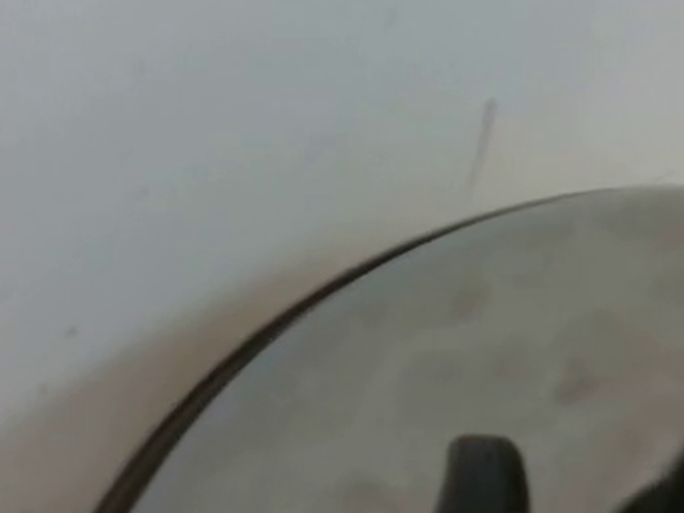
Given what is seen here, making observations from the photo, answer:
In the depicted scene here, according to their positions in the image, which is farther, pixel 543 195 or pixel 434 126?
pixel 543 195

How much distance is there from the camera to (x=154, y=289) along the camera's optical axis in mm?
293

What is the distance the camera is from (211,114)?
270 millimetres

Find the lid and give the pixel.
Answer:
(559, 311)

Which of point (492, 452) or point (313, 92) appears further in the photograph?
point (313, 92)

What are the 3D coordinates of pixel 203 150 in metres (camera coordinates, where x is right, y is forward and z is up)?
(-0.031, 0.274, 0.024)

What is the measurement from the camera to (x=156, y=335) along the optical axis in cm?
30.4

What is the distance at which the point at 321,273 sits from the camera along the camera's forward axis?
1.067 feet

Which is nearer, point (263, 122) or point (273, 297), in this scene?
point (263, 122)

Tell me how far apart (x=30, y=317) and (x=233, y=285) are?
0.053 meters

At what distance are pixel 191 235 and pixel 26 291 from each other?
0.040 meters

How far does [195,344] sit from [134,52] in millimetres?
92

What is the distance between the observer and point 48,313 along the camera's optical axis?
0.918 feet

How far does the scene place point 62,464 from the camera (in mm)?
313

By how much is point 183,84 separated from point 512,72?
9.5cm

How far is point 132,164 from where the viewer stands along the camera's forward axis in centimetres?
26.7

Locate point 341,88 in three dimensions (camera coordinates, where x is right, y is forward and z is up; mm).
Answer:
(0, 285, 40)

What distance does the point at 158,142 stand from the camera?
26.6 cm
